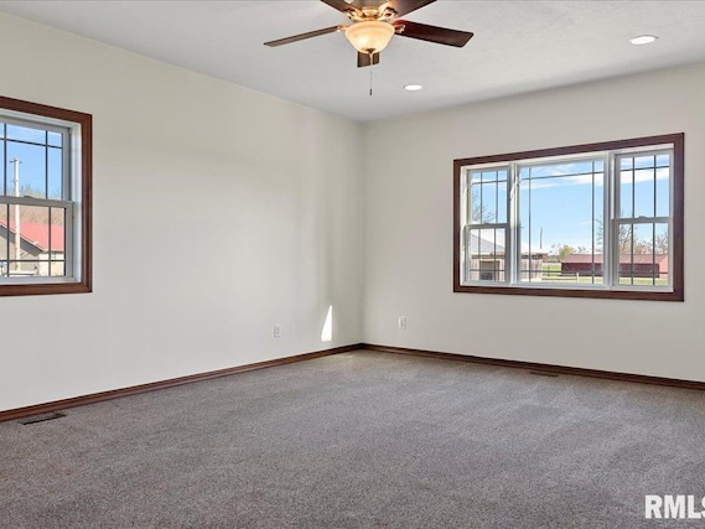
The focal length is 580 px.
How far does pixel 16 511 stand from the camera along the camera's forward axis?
2.49 meters

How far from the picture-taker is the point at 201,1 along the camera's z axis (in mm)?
3741

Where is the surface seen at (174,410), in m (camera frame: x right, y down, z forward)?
(-1.26, 1.04, 4.13)

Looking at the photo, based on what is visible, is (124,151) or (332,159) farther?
(332,159)

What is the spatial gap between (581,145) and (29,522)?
5.17m

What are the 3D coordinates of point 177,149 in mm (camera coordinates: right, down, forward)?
(-1504, -991, 5023)

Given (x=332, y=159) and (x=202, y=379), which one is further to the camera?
(x=332, y=159)

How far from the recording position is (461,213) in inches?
249

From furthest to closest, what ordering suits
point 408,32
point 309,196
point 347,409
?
point 309,196 → point 347,409 → point 408,32

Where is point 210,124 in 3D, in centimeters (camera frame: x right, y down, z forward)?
(-130, -127, 531)

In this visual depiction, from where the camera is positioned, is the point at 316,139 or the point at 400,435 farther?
the point at 316,139

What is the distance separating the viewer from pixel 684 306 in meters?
4.97

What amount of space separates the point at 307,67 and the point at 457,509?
149 inches

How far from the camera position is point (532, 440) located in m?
3.48

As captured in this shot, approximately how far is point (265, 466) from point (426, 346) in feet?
12.3

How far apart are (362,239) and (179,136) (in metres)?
2.73

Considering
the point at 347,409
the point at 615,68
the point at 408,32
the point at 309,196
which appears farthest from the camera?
the point at 309,196

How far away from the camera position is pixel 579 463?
3079 millimetres

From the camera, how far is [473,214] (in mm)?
6371

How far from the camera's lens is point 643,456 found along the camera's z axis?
3200 mm

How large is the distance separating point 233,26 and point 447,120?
9.64 ft

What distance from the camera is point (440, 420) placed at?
391 centimetres

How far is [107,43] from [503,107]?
3.76 m
